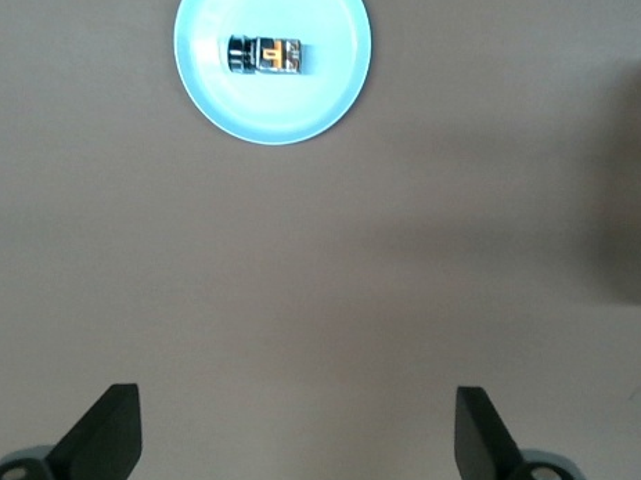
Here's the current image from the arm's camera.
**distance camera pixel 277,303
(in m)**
0.587 m

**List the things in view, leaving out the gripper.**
A blue plate and a small dark bottle-like object with an orange mark

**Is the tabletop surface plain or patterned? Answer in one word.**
Plain

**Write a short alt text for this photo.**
A small dark cylindrical object lies on a round light blue plate on a grey-brown surface, with two black gripper fingers at the bottom.

